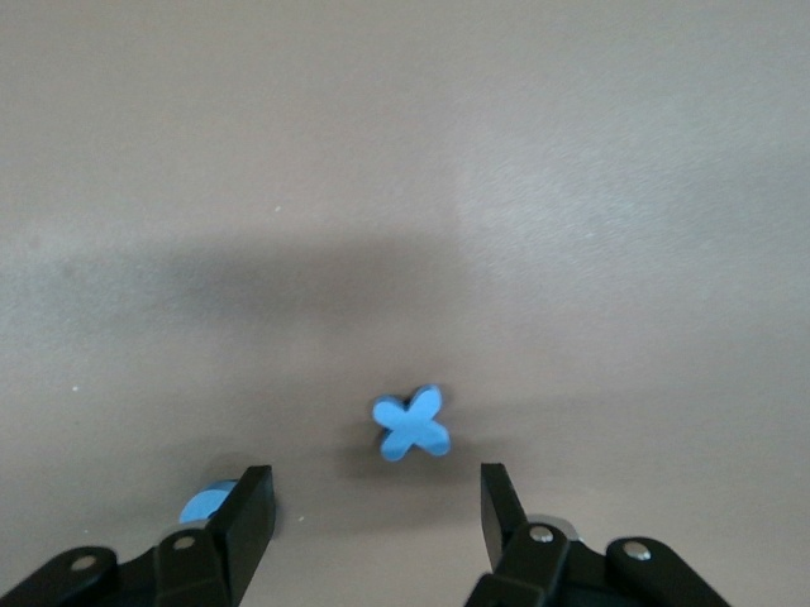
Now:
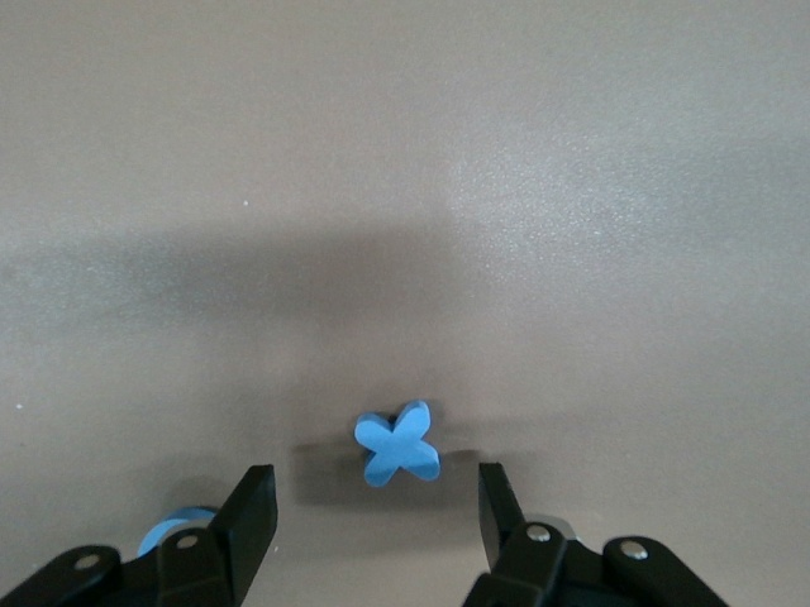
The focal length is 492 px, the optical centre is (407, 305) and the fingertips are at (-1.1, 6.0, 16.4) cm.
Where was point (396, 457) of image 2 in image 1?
[410, 435]
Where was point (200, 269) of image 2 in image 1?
[236, 267]
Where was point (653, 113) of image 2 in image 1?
[639, 128]
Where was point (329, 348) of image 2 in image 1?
[350, 337]
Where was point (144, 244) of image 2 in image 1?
[187, 245]
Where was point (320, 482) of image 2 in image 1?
[342, 457]
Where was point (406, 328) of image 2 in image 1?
[419, 320]
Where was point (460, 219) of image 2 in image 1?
[467, 223]
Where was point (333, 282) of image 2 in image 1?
[354, 279]
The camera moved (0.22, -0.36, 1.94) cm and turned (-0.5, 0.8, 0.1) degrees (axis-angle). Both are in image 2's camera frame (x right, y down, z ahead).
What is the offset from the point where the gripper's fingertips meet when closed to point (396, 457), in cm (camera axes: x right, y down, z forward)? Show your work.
Match in image 1: (410, 435)
Lens distortion: small
Without the rotation = (410, 435) rotated by (0.5, -0.8, -0.1) degrees = (403, 430)
Disparity in y = 430 - 457 = -27 px
Pixels from centre = 430 - 305 = 125 px
Depth = (focal length * move down - pixels from centre * move ahead) / disparity = (492 * (-0.36) - 125 * 1.94) / (-27) = (-177.12 - 242.5) / (-27) = -419.62 / (-27) = 15.5 cm
Right of the camera = (x - centre x) * depth / focal length = (396 - 407) * 15.5 / 492 = -0.3 cm
Down from the camera = (y - centre y) * depth / focal length = (457 - 305) * 15.5 / 492 = 4.8 cm
From the fingertips = (right, down, depth) - fingertips = (-0.3, 4.8, 15.5) - (-1.1, 6.0, 16.4) = (0.8, -1.2, -0.9) cm
Is that point where the fingertips would close? maybe
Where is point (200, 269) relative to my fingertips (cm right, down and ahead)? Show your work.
Match in image 1: (236, 267)
Lens distortion: small
Without the rotation = (236, 267) rotated by (0.5, -0.8, -0.1) degrees = (228, 263)
Disparity in x = 228 - 200 = 28 px
Pixels from centre = 228 - 407 = -179 px
Depth = (focal length * move right - pixels from centre * move ahead) / disparity = (492 * 0.22 - (-179) * 1.94) / 28 = (108.24 - (-347.26)) / 28 = 455.5 / 28 = 16.3 cm
Right of the camera = (x - centre x) * depth / focal length = (200 - 407) * 16.3 / 492 = -6.9 cm
Down from the camera = (y - centre y) * depth / focal length = (269 - 305) * 16.3 / 492 = -1.2 cm
From the fingertips = (right, down, depth) - fingertips = (-6.9, -1.2, 16.3) - (-1.1, 6.0, 16.4) = (-5.8, -7.2, -0.1) cm
Is that point where the fingertips would close? no
